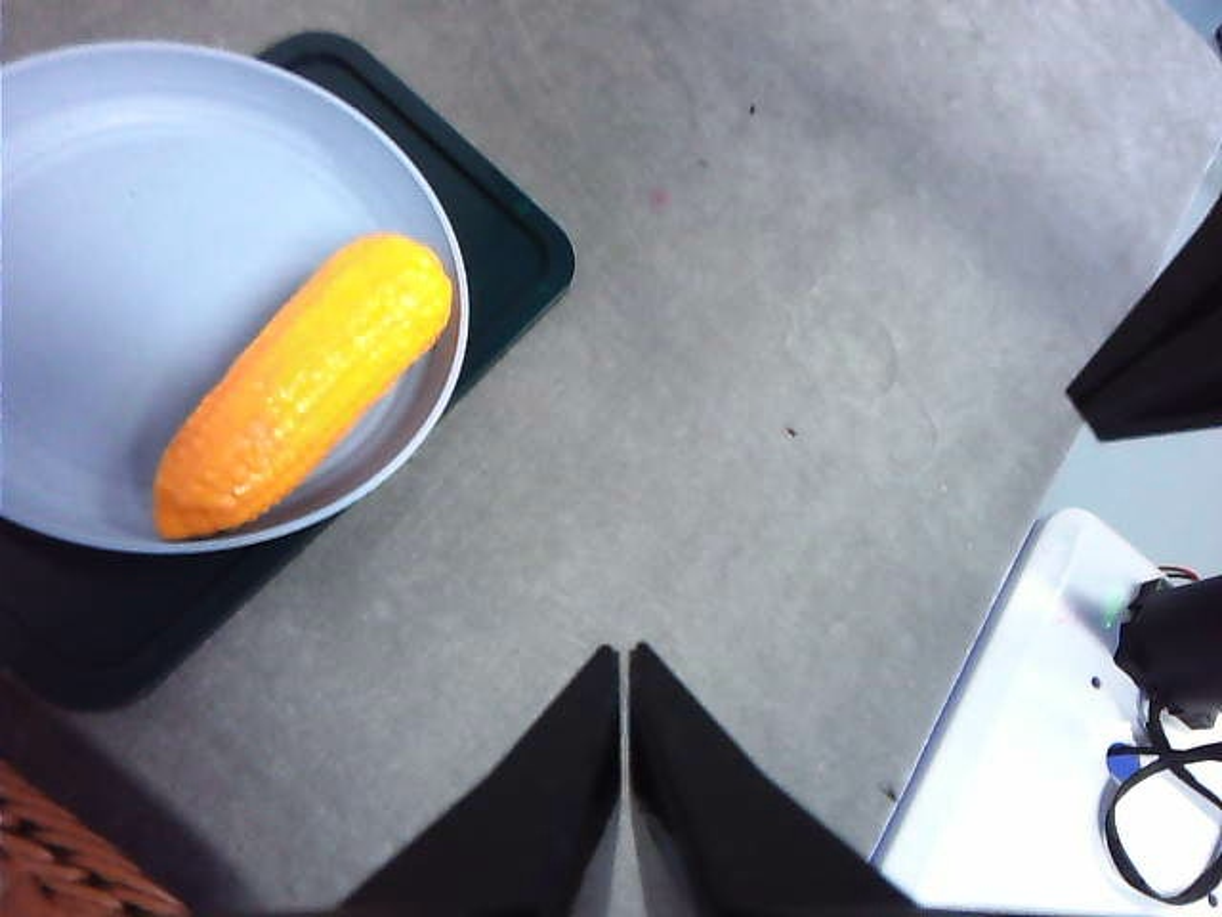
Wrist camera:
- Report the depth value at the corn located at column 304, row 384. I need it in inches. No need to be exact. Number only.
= 12
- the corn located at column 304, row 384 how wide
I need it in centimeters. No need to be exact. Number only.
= 4
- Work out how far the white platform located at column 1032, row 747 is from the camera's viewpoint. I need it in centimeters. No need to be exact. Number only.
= 40
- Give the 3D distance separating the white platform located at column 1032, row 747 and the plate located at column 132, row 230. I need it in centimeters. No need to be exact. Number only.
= 44
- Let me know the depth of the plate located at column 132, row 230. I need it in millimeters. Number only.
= 336
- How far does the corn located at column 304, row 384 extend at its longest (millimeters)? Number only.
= 135
